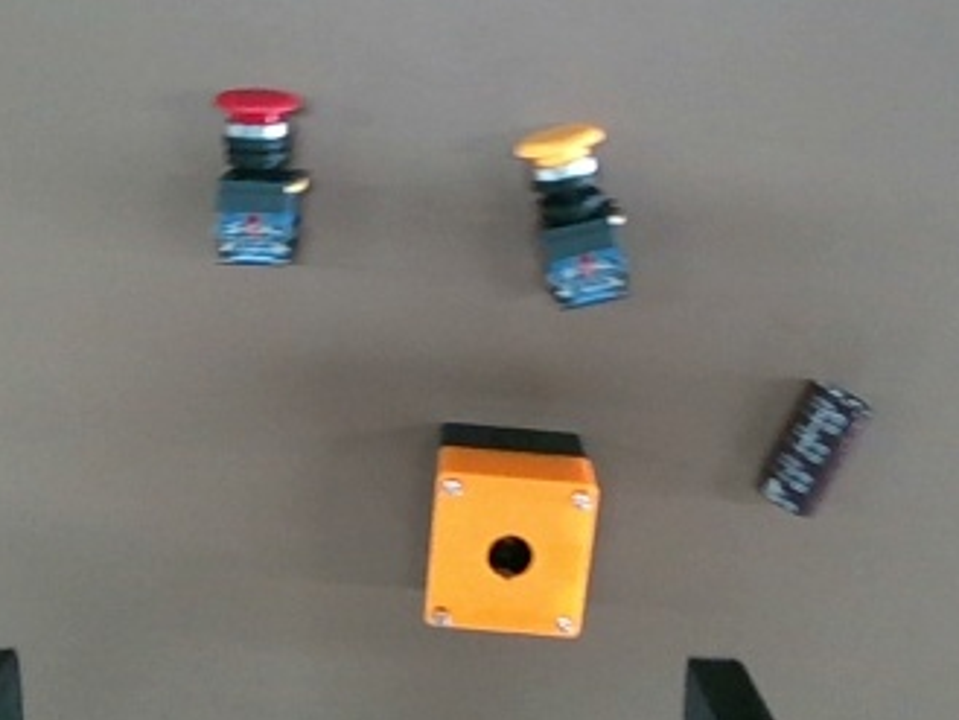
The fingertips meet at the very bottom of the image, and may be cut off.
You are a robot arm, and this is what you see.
**Question:** fingertip offset to the red-capped button near (246,103) in gripper frame? No need to be exact.
**Answer:** The red-capped button near (246,103) is 7 centimetres to the left, 10 centimetres up and 36 centimetres forward.

**Question:** Depth of the orange box near (511,491) from the viewer? No need to be exact.
**Answer:** It's roughly 51 centimetres from the lens.

**Question:** how much left or right till im lined up with the orange box near (511,491)
No need to be exact.
**Answer:** 5 centimetres to the right or so.

